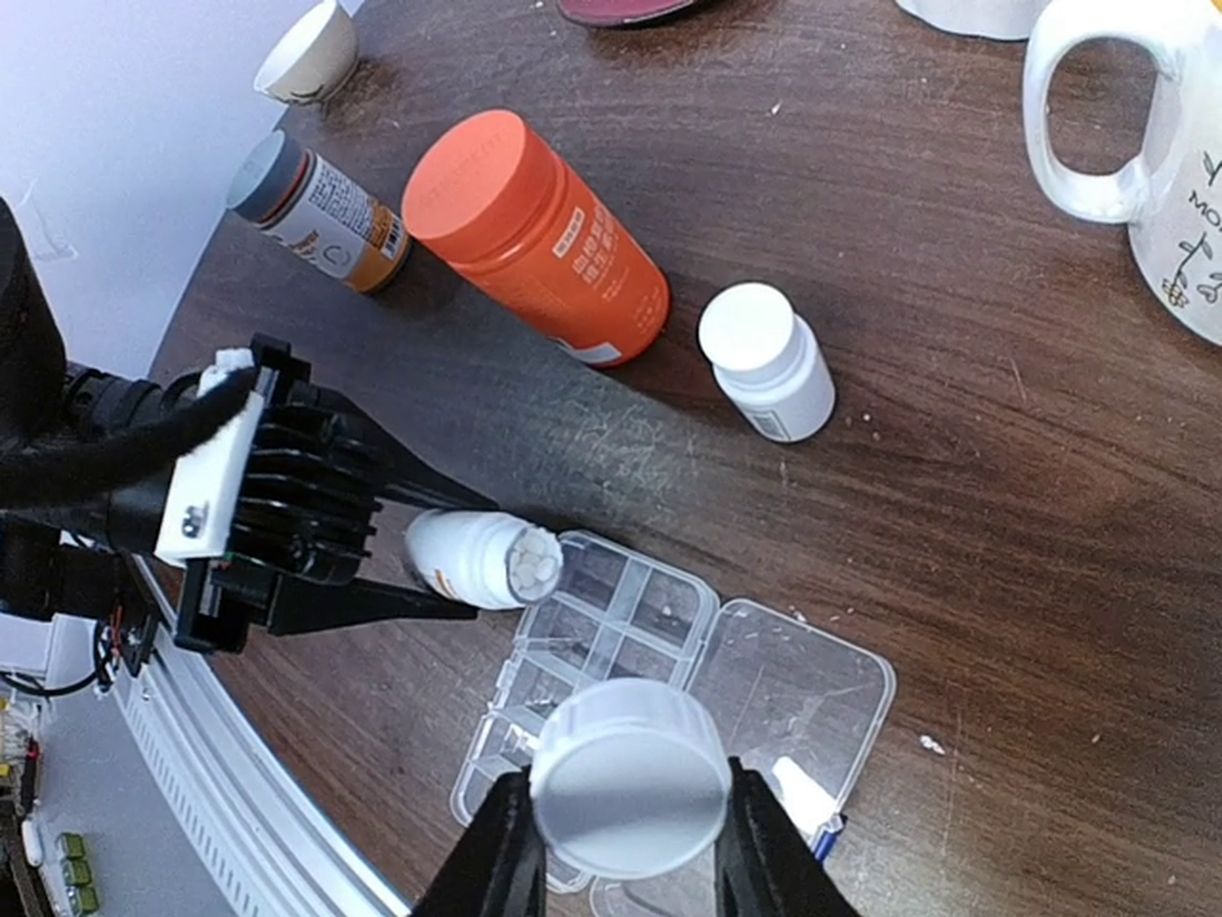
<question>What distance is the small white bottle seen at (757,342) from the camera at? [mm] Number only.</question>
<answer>177</answer>
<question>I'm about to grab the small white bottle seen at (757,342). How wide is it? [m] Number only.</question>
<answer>0.032</answer>
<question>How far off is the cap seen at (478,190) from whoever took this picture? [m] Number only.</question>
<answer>0.181</answer>
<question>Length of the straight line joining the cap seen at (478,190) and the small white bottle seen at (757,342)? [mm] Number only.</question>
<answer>94</answer>
